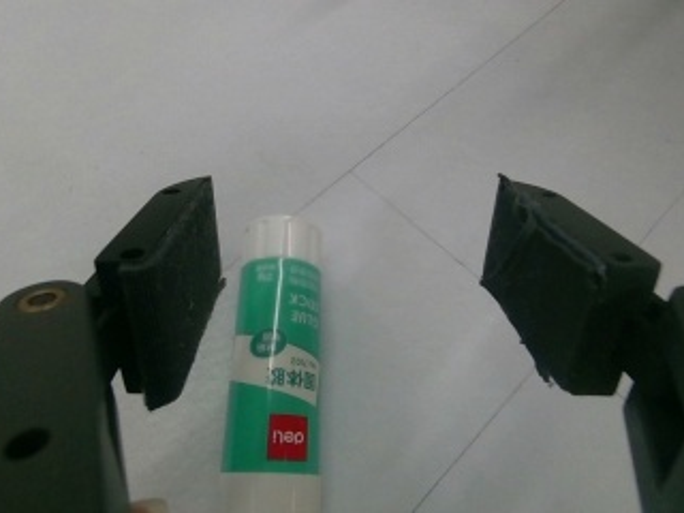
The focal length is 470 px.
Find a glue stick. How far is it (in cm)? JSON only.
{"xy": [270, 454], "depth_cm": 11.0}
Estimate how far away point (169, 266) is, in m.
0.082
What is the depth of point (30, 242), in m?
0.165
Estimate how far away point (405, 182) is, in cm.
17.4
